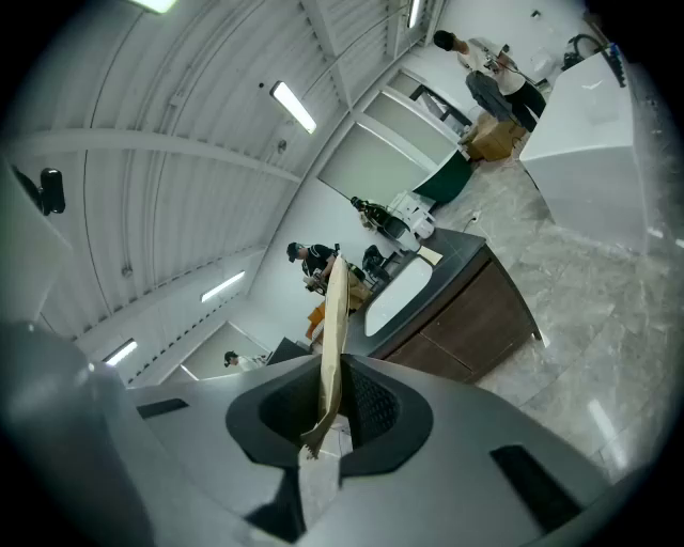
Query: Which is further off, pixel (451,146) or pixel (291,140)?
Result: pixel (451,146)
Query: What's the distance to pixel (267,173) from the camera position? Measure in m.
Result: ~2.38 meters
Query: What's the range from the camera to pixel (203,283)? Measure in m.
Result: ~2.44 meters
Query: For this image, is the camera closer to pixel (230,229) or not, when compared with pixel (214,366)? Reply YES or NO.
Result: YES
